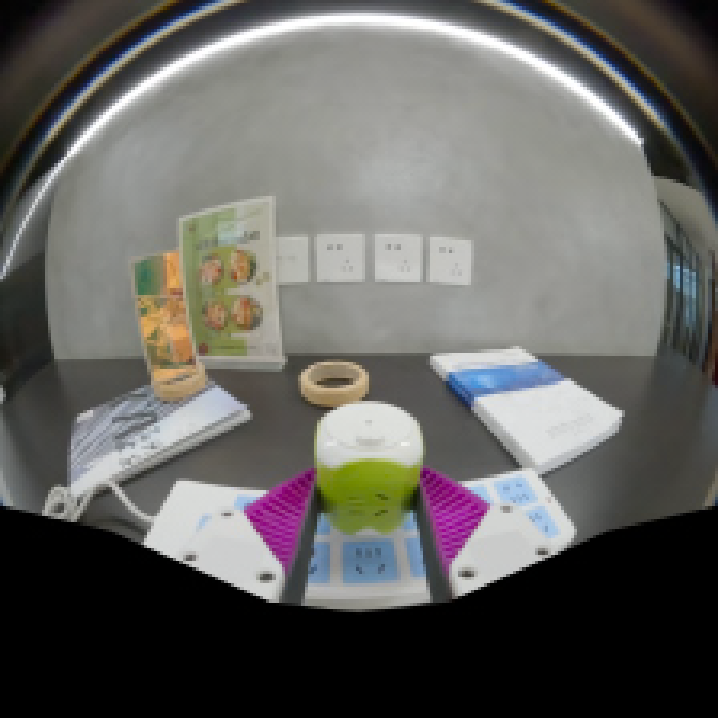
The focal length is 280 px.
Estimate, in the real 3D scene, the distance from the spot at (511, 443) to the spot at (165, 200). about 762 millimeters
The spot at (511, 443): more than 550 millimeters from the lens or not? Write 1 for yes and 0 for no. 0
how far apart the spot at (283, 302) and the spot at (540, 302) about 543 millimeters
For this image, determine the depth of the spot at (165, 200). about 423 millimeters
how far is the spot at (501, 209) from the spot at (383, 251) in real life about 265 millimeters
Which of the two, the spot at (501, 209) or the spot at (540, 302), is further from the camera? the spot at (540, 302)
Let me know the depth of the spot at (206, 341). about 498 millimeters
